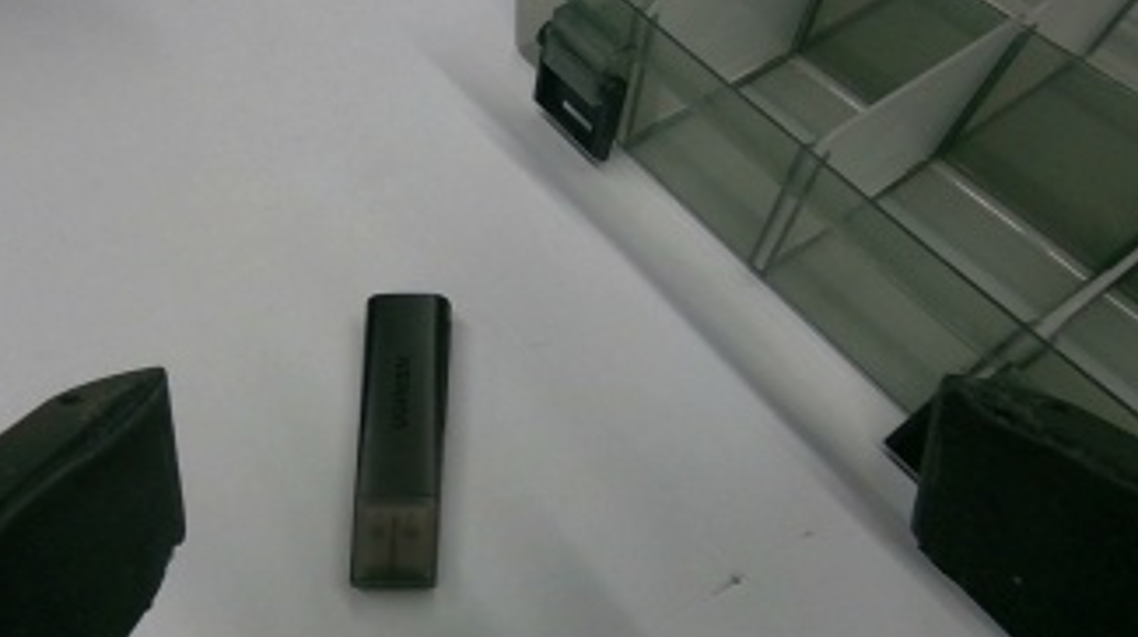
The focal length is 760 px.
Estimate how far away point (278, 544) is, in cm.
14.9
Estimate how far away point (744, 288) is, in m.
0.177
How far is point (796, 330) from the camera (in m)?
0.171
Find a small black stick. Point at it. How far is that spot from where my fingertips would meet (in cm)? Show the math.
Where the fingertips would meet: at (542, 393), depth ≈ 11.2 cm
Small black stick: at (400, 439), depth ≈ 15.0 cm
Ahead = object depth - fingertip depth = 15.0 - 11.2 = 3.8 cm
Right of the fingertips ≈ -2.5 cm
Down from the fingertips ≈ 1.1 cm
Distance = √(ahead² + right² + down²) = √(3.8² + (-2.5)² + 1.1²) = 4.7 cm
